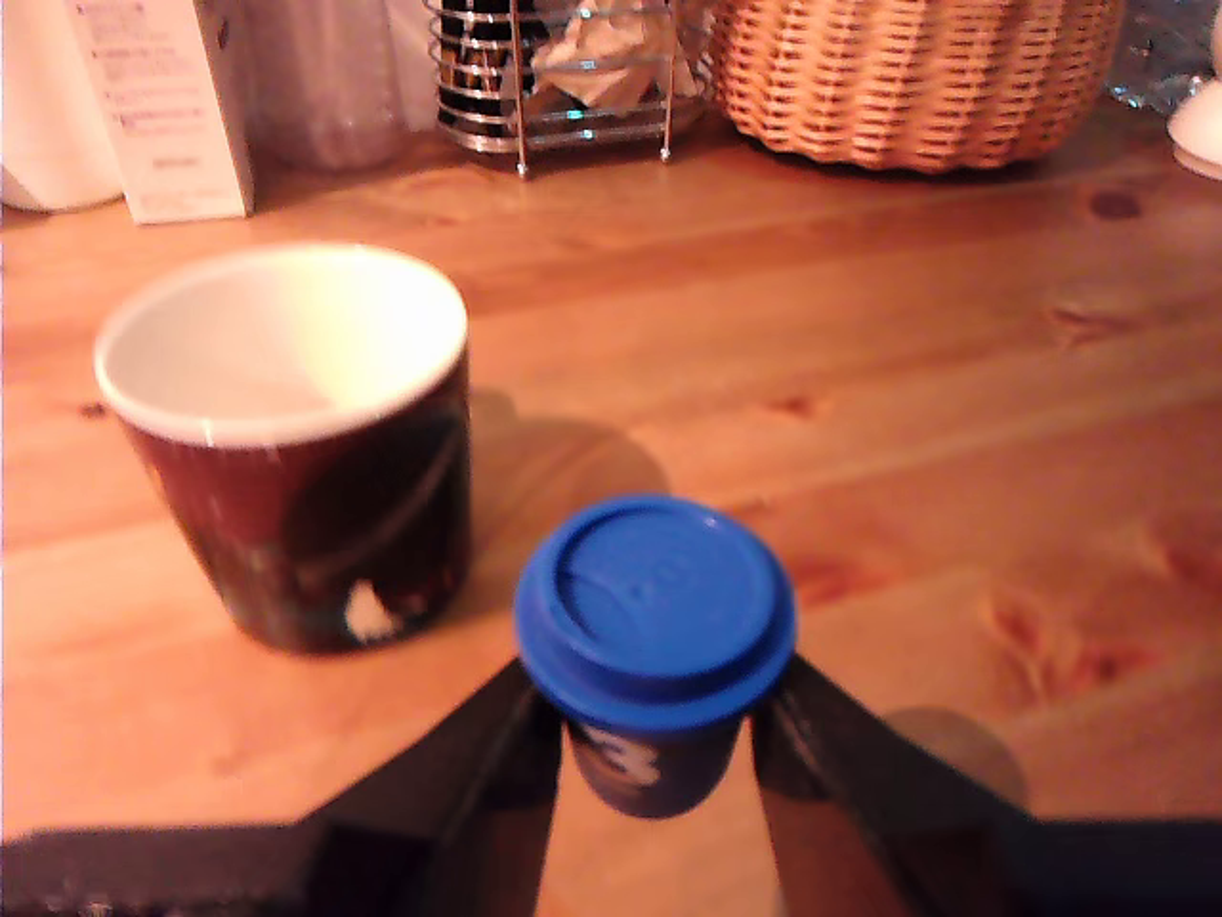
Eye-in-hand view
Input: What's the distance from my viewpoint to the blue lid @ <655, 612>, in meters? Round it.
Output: It's 0.11 meters away.
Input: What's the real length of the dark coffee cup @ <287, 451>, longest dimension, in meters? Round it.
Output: It's 0.11 meters long.
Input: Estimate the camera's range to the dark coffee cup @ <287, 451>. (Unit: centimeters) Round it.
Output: Its depth is about 18 centimeters.
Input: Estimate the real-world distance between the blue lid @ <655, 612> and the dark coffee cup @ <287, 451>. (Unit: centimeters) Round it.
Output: 10 centimeters
